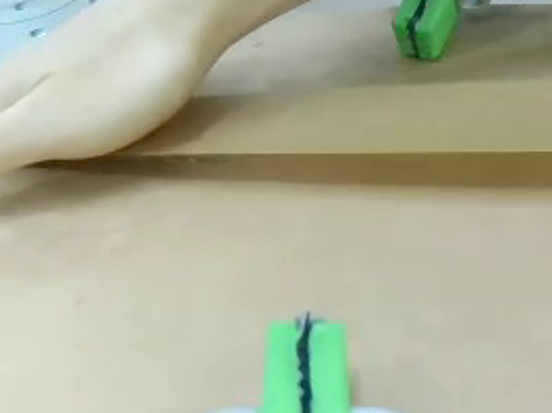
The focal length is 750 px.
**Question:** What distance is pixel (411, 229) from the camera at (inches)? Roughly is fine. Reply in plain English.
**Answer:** Pixel (411, 229) appears at a camera distance of 8 inches.

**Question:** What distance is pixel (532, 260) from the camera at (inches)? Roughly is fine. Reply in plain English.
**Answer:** Pixel (532, 260) appears at a camera distance of 7 inches.

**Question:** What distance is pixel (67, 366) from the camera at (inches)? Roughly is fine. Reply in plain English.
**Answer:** Pixel (67, 366) appears at a camera distance of 7 inches.

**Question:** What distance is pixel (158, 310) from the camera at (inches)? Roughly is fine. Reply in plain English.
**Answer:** Pixel (158, 310) appears at a camera distance of 8 inches.

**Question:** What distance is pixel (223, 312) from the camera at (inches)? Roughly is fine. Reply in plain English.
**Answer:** Pixel (223, 312) appears at a camera distance of 8 inches.

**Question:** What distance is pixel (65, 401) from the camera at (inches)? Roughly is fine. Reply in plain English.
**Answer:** Pixel (65, 401) appears at a camera distance of 7 inches.

